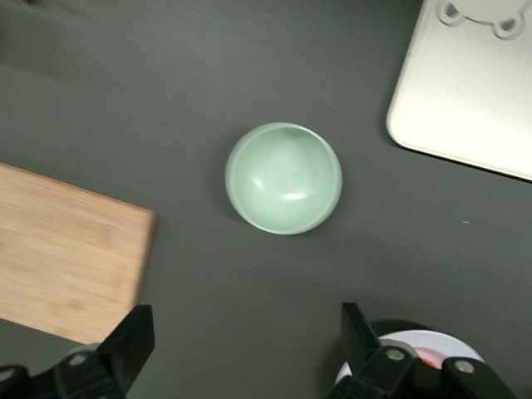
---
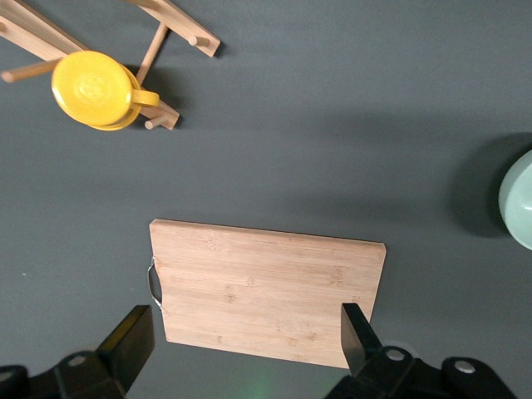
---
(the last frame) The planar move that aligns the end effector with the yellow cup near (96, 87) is 149 mm to the left and 157 mm up.
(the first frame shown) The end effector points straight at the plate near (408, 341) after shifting 207 mm to the right and 157 mm down.
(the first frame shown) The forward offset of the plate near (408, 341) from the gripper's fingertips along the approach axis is 273 mm.
